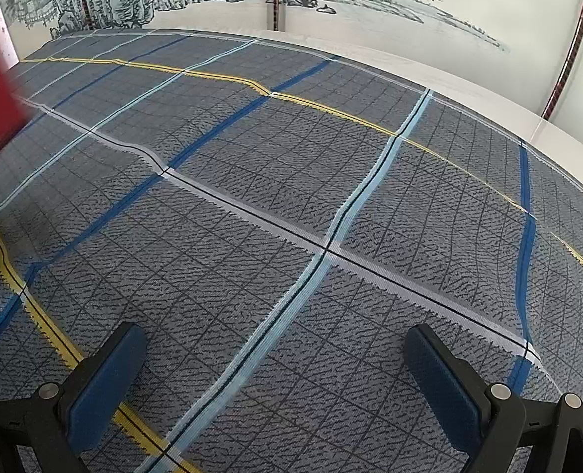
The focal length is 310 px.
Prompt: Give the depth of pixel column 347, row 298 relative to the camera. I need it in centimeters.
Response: Approximately 12.1 centimeters.

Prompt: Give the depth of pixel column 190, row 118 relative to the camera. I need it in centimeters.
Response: Approximately 19.5 centimeters.

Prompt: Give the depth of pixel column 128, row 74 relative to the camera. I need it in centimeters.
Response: Approximately 25.4 centimeters.

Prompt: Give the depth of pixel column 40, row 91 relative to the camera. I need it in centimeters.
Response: Approximately 25.6 centimeters.

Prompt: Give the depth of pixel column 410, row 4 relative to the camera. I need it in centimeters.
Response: Approximately 33.7 centimeters.

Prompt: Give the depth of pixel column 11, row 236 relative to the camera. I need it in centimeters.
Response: Approximately 12.7 centimeters.

